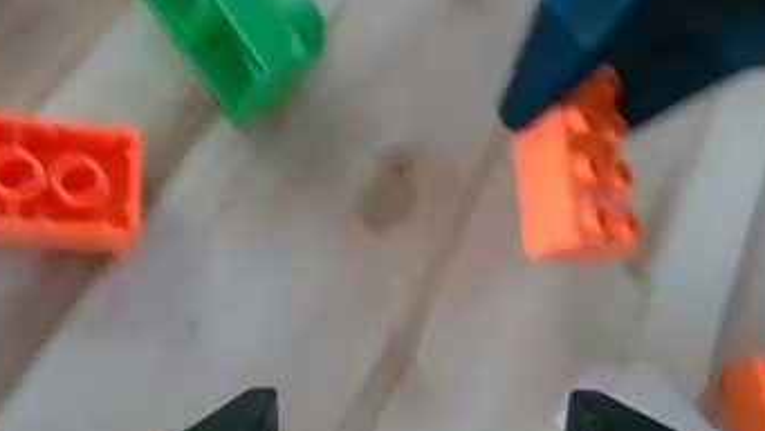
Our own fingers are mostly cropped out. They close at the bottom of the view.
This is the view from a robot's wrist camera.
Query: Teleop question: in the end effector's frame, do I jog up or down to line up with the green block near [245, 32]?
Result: up
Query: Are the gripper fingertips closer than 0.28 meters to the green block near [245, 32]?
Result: yep
